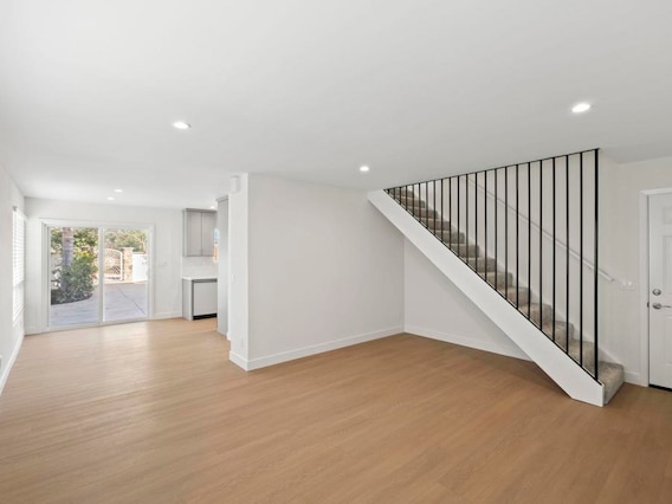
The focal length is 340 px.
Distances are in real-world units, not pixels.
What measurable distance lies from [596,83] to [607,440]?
260 cm

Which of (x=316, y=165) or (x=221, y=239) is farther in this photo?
(x=221, y=239)

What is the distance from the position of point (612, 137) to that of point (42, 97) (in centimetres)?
440

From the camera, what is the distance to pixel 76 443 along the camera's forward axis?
263cm

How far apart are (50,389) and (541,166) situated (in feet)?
19.9

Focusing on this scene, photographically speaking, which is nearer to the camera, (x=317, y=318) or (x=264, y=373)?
(x=264, y=373)

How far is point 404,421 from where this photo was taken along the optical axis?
297 cm

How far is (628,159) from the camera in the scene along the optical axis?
3.63 m

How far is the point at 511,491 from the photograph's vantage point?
210 cm

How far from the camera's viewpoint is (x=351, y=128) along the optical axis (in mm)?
2766

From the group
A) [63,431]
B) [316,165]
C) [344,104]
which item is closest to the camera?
[344,104]

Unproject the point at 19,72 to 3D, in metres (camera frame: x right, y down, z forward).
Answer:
(-1.78, -1.01, 1.89)

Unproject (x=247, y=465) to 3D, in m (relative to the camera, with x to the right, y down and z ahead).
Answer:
(-0.62, 1.49, 2.36)

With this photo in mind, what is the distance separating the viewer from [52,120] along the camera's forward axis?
2570 millimetres

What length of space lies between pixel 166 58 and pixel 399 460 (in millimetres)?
2901

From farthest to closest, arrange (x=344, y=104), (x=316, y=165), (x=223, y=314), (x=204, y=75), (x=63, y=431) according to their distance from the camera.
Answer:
(x=223, y=314), (x=316, y=165), (x=63, y=431), (x=344, y=104), (x=204, y=75)

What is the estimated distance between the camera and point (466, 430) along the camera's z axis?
112 inches

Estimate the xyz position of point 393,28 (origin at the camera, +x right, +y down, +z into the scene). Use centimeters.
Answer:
(26, -101, 154)

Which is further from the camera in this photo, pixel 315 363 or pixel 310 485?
pixel 315 363

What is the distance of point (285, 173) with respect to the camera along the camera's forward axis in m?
4.29

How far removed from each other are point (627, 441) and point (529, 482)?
1088 millimetres

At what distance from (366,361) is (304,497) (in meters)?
2.60

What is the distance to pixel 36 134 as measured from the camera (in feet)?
9.45
